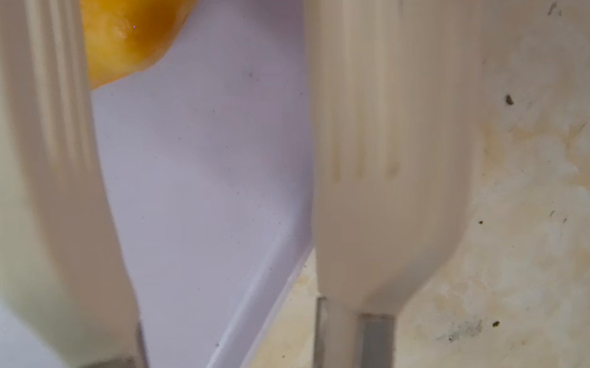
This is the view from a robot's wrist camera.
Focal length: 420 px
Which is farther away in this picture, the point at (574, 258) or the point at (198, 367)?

point at (574, 258)

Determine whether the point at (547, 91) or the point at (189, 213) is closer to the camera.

point at (189, 213)

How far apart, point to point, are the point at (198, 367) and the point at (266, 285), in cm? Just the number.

4.4

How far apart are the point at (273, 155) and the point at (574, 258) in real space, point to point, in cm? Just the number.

18.2

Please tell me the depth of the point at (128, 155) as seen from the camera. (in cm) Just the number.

12.9

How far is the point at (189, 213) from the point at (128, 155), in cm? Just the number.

2.8

